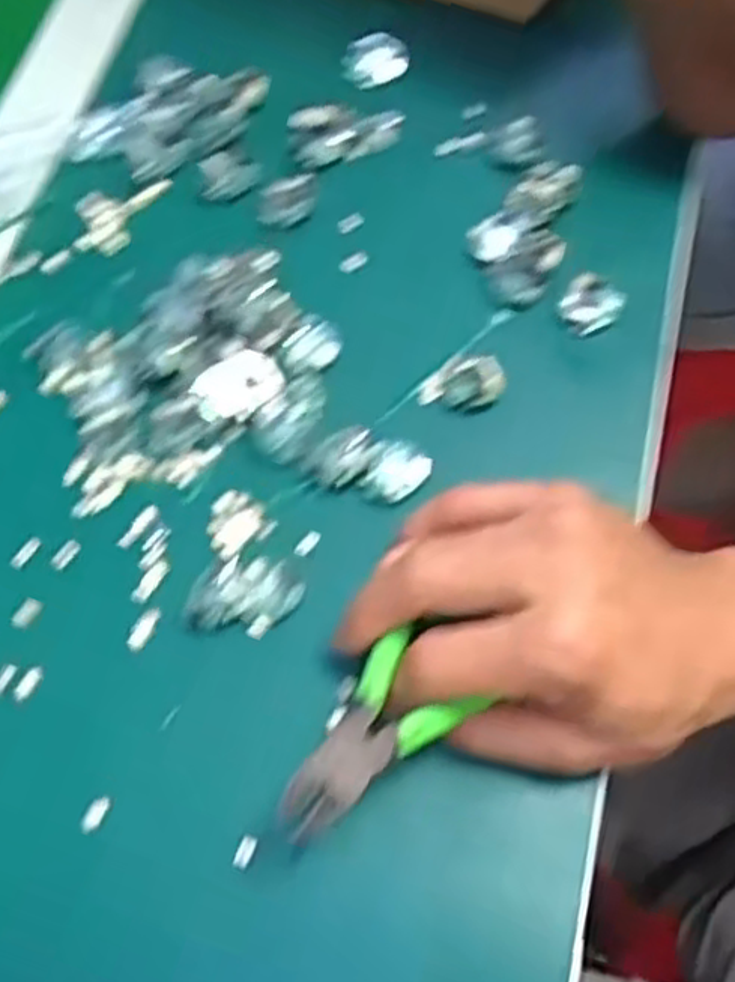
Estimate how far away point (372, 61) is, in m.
0.504
